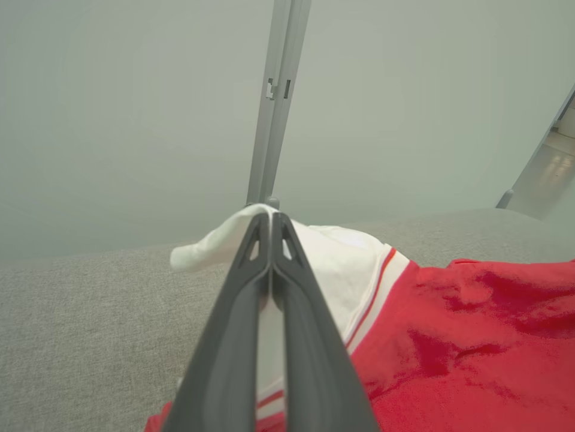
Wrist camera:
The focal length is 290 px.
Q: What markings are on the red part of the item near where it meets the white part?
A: There are narrow red and white stripes running along the border.
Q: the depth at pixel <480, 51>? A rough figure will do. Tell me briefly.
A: 70 cm.
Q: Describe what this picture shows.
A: A dark two-fingered gripper is positioned over a red and white piece of fabric lying on a speckled grey surface, with pale panels and a metal post behind it.
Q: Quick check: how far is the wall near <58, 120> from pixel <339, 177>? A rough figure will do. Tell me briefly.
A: ~58 cm
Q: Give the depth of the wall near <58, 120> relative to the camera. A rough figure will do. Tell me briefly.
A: Maybe 41 cm.
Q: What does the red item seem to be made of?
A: It seems to be made of soft fabric, like clothing.
